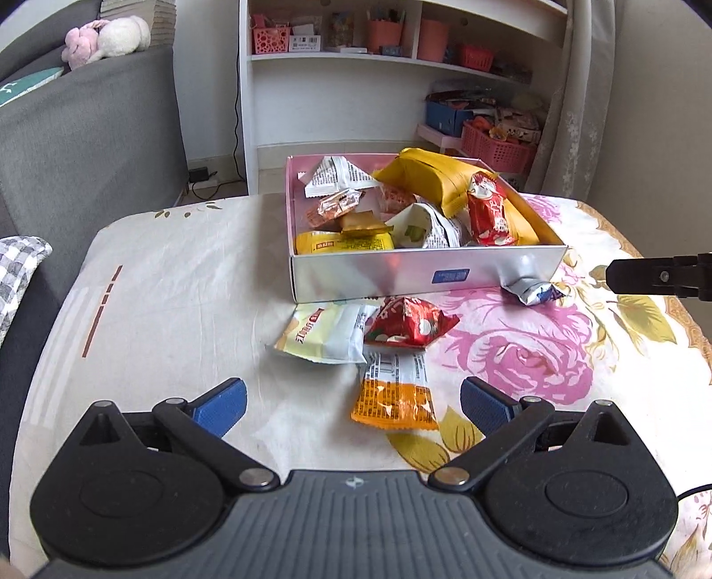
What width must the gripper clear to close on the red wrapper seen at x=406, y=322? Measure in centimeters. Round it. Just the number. 3
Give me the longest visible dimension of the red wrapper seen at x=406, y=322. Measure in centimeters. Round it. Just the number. 5
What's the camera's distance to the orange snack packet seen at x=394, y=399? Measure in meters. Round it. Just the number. 0.19
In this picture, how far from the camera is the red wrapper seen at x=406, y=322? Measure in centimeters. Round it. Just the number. 21
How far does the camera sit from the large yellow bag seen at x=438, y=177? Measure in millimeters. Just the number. 274
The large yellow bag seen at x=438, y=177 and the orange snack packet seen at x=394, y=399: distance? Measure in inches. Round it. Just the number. 8
